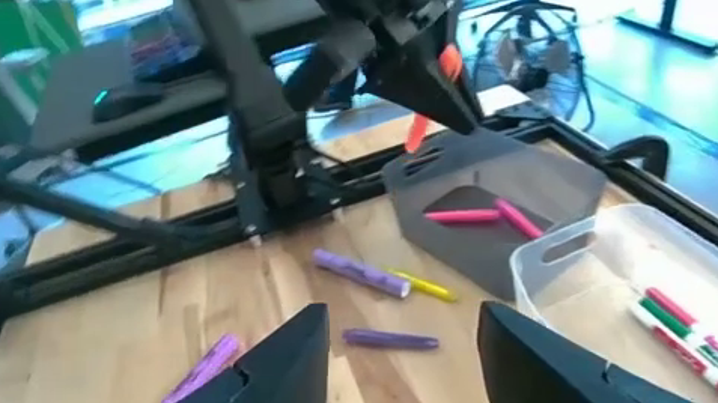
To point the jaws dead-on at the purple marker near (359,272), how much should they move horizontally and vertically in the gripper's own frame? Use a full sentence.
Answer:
To center the purple marker near (359,272) on the tool axis, the gripper moves 1.4 centimeters to the left and 15.7 centimeters down.
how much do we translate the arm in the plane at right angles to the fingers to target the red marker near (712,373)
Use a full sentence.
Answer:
The planar move that aligns the end effector with the red marker near (712,373) is 24.8 centimeters to the right and 16.2 centimeters down.
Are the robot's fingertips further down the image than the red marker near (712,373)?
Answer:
No.
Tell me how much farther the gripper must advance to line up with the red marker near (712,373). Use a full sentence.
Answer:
Along the tool axis, the red marker near (712,373) sits beyond the tool tip by 20.4 centimeters.
